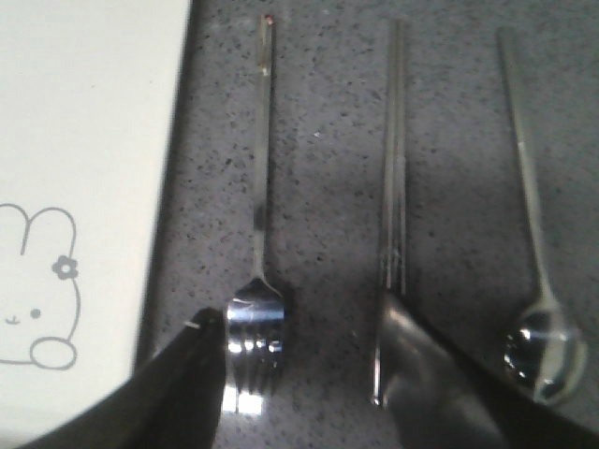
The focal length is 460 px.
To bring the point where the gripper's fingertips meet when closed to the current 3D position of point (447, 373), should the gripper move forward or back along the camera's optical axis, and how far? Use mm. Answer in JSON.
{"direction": "back", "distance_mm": 33}

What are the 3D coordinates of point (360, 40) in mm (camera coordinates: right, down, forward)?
(33, -90, 241)

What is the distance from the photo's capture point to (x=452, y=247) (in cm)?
22.1

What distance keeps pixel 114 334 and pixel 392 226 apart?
137mm

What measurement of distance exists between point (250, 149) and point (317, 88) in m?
0.047

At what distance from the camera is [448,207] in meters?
0.224

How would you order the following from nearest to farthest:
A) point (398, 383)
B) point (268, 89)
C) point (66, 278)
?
point (398, 383)
point (66, 278)
point (268, 89)

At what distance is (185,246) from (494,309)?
0.484 feet

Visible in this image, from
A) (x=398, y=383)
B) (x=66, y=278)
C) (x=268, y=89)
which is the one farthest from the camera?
(x=268, y=89)

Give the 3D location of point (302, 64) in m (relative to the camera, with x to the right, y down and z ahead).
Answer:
(0.003, -0.077, 0.238)

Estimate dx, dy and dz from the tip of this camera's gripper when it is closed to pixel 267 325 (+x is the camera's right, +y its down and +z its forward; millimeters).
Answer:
(-16, 16, 80)

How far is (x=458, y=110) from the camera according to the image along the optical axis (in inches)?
9.21

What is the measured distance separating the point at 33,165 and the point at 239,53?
0.115 m

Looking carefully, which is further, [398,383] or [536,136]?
[536,136]

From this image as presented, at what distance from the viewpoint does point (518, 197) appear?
0.226 m

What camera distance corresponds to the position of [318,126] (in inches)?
9.11

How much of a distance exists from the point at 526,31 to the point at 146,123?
20.2cm

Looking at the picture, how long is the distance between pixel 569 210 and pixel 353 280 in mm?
111

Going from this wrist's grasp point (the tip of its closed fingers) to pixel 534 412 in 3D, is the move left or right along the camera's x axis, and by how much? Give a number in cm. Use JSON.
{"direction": "right", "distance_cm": 3.3}

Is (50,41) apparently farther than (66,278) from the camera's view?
Yes

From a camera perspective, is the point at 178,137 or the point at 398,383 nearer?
the point at 398,383

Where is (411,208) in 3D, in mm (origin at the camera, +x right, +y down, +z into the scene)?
(56, -3, 224)

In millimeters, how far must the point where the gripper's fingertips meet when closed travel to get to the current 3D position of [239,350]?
88

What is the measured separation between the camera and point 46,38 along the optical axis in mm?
236

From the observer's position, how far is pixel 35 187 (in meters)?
0.222

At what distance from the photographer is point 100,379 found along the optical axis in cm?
20.5

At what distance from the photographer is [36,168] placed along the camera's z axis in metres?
0.223
